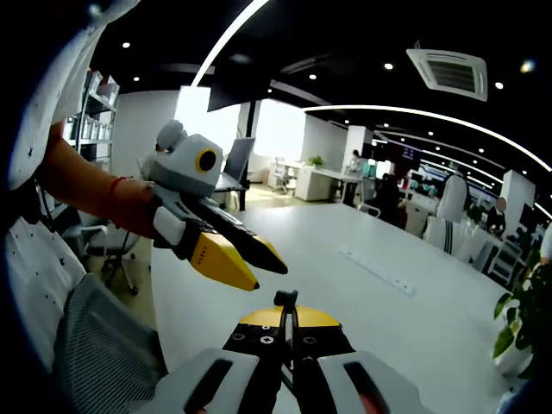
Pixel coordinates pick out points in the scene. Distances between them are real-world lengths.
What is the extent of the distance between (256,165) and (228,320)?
4918 millimetres

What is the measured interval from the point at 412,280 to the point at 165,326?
687 mm

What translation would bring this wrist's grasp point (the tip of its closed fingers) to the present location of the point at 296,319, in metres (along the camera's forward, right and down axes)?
(-0.033, 0.002, -0.007)

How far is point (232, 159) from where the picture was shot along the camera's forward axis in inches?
38.87

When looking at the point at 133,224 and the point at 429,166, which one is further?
the point at 429,166

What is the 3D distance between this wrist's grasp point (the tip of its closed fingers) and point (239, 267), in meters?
0.05

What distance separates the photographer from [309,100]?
4.64 metres

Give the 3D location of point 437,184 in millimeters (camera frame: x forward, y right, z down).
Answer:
(4270, 4885, -1191)

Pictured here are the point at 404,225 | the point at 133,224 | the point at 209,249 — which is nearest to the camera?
the point at 209,249

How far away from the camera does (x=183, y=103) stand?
9.591 feet

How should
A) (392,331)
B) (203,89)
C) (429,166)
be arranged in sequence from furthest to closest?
1. (429,166)
2. (203,89)
3. (392,331)

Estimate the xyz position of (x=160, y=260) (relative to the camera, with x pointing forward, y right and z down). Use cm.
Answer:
(40.7, -33.5, 10.7)

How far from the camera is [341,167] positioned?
247.88 inches

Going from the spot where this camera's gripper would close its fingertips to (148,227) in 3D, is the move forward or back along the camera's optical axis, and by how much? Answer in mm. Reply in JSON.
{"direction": "forward", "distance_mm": 46}

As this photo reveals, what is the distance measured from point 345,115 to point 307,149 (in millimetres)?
1871

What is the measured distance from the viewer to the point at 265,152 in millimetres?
4803

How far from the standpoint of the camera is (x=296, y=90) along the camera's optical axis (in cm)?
369.2

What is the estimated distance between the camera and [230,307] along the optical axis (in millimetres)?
328

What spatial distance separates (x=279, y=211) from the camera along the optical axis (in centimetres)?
92.4

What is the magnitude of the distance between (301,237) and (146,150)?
3931 millimetres

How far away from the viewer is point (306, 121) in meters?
5.12

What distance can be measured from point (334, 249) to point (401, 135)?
688.0 centimetres

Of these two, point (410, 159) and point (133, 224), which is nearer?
point (133, 224)

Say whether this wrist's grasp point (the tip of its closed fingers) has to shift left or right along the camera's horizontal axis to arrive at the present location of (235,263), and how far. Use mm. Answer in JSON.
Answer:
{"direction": "left", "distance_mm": 38}

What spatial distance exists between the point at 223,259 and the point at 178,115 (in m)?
4.32

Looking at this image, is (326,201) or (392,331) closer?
(392,331)

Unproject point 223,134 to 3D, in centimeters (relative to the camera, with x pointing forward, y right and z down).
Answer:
(372.6, -140.2, -198.8)
